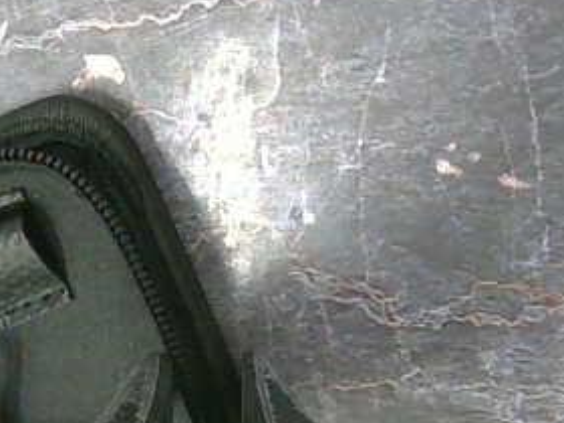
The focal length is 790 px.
In camera coordinates, the spot at pixel (67, 276) has a depth of 14.7 cm.
Measured in 3D, the distance from the spot at pixel (67, 276) to the spot at pixel (341, 353) is 5.3 cm.
The distance separating the spot at pixel (399, 246) and the spot at pixel (283, 395) is roughly 3.5 cm.
From the lens, the spot at pixel (309, 212) is about 14.1 cm away.
The distance between the lens and the spot at pixel (399, 246) is 13.8 cm.
The spot at pixel (341, 353) appears at a camera distance of 14.6 cm.
